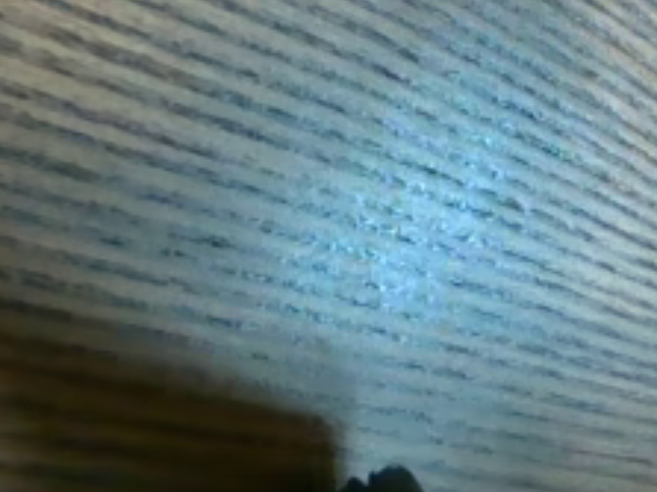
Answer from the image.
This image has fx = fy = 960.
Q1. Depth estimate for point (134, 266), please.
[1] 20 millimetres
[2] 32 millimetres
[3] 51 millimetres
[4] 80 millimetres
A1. 4

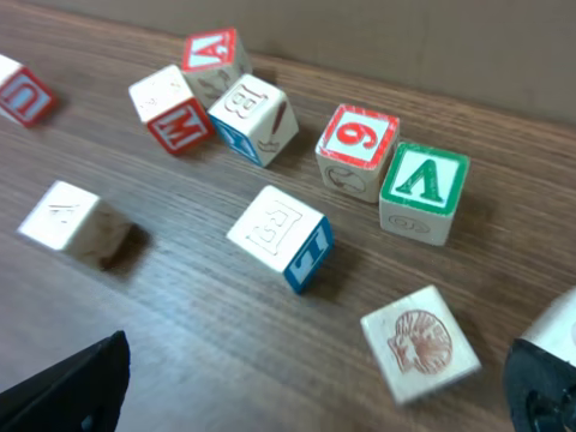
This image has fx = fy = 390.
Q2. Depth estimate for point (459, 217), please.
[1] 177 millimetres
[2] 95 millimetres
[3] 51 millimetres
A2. 1

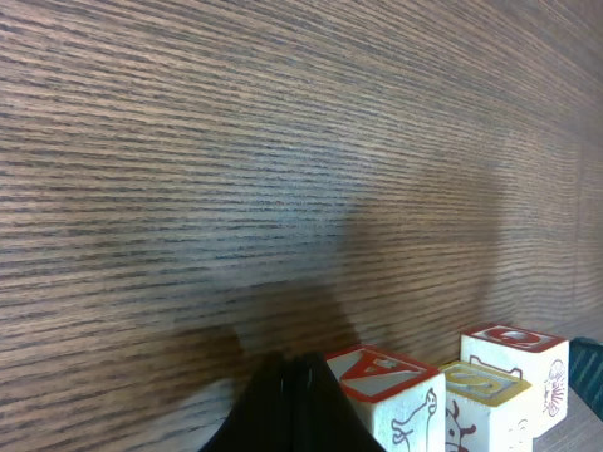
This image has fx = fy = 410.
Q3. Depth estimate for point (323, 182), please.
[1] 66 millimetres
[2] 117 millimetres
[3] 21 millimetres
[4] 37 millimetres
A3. 2

